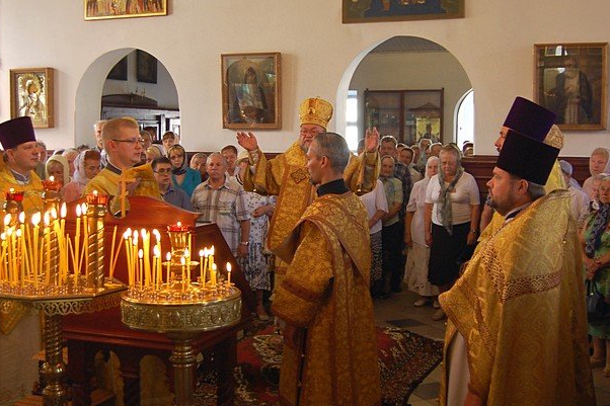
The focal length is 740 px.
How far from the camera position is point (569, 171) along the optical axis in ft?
24.0

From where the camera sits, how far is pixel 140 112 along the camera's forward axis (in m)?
16.8

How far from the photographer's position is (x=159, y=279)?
2.70m

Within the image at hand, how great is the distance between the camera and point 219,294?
2694 millimetres

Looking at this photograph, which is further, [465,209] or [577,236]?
[465,209]

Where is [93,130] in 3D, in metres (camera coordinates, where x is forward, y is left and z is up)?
(12.81, 3.66, 1.27)

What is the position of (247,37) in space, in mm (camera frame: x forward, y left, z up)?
(11374, 883, 2546)

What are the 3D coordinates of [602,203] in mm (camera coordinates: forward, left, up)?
(5927, -2356, 2)

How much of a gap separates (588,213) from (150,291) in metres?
4.73

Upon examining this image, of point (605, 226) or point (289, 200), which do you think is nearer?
point (289, 200)

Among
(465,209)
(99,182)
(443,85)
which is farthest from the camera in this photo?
(443,85)

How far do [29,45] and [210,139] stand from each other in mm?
3667

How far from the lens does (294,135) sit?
11.2 m

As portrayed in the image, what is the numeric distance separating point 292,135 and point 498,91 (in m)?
3.08

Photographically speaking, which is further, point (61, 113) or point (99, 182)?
point (61, 113)

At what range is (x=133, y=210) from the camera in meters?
3.68

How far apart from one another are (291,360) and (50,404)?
49.2 inches

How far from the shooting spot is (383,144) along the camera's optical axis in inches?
373

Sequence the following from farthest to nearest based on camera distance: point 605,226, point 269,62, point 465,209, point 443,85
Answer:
point 443,85 → point 269,62 → point 465,209 → point 605,226

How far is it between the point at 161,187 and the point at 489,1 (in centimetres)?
576

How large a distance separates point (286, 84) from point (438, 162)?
3.56m

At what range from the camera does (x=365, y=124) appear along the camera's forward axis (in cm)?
2012

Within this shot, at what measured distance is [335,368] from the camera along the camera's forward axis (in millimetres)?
3735
